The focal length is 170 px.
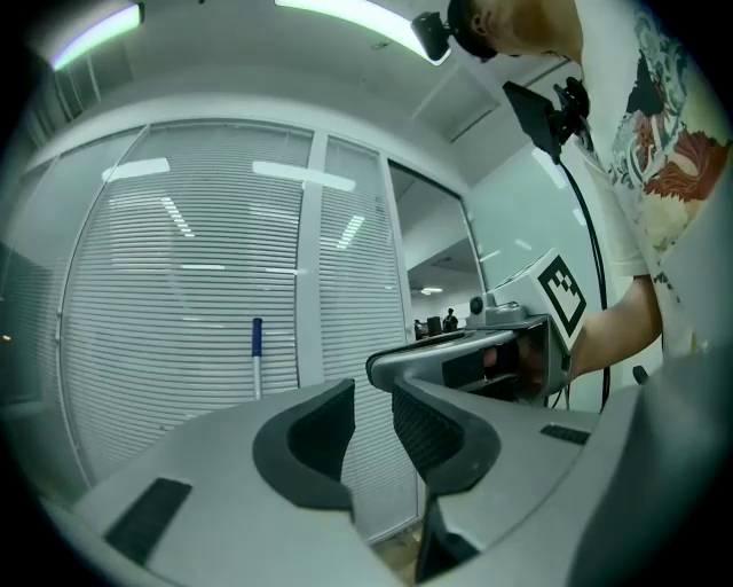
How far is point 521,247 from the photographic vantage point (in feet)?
3.51

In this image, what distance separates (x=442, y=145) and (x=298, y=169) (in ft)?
6.76

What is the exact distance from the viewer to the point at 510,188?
3.544 ft

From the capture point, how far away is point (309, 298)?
0.65 m

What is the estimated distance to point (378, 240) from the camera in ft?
2.89

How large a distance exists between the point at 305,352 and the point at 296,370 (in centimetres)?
7.5

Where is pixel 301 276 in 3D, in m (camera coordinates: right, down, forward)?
(-0.278, -0.066, 0.655)

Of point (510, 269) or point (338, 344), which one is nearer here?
point (338, 344)

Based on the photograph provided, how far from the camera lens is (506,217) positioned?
1.15 metres

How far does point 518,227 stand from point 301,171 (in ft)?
5.13

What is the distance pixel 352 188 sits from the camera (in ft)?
2.91

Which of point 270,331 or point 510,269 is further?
point 510,269

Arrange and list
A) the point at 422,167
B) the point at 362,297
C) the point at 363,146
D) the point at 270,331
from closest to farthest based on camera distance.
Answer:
the point at 270,331 → the point at 362,297 → the point at 363,146 → the point at 422,167

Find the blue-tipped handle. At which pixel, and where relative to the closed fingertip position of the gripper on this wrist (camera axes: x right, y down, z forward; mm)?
(258,352), offset (-392, 147, 396)

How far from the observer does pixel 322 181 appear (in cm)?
80.5

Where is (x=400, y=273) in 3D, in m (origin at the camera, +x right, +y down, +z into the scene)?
(0.148, -0.104, 0.886)

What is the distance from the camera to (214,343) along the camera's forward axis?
457 millimetres

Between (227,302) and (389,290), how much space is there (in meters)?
0.69
